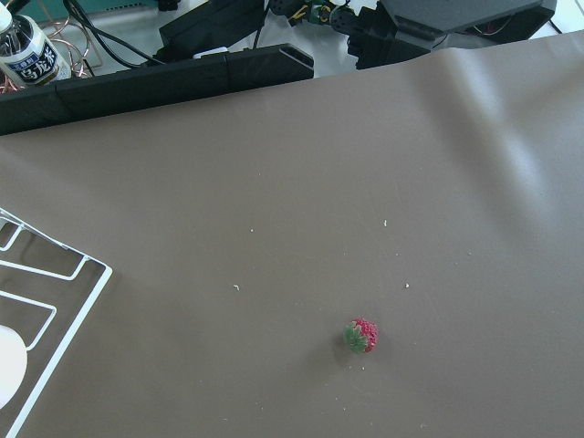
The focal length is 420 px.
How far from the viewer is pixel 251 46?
2.165 feet

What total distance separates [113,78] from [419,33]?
376 millimetres

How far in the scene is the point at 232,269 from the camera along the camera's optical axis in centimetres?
44.2

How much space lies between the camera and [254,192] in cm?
47.4

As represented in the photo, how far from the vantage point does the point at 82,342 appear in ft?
1.35

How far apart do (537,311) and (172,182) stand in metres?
0.42

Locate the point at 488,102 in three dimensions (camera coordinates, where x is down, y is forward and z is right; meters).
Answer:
(-0.148, 0.530, 0.245)

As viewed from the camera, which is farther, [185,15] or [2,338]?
[185,15]

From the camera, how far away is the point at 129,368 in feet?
1.33

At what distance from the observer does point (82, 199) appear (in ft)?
1.51

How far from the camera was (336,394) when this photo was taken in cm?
40.6

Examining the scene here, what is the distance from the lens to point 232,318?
16.74 inches

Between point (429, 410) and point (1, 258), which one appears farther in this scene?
point (1, 258)

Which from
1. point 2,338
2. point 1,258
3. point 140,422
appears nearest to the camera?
point 2,338

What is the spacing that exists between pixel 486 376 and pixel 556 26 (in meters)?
0.60

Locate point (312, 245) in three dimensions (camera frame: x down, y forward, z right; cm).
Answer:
(2.6, 45.6, 2.1)

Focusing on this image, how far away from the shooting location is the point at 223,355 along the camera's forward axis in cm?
41.3

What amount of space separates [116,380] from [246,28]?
0.53 m

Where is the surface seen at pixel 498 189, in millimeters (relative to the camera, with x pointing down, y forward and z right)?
(-37, 490, 238)

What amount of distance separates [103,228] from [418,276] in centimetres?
33.8

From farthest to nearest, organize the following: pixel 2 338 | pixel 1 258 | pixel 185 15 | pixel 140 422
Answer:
pixel 185 15, pixel 1 258, pixel 140 422, pixel 2 338

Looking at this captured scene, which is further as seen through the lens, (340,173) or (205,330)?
(340,173)

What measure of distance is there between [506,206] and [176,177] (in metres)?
0.38
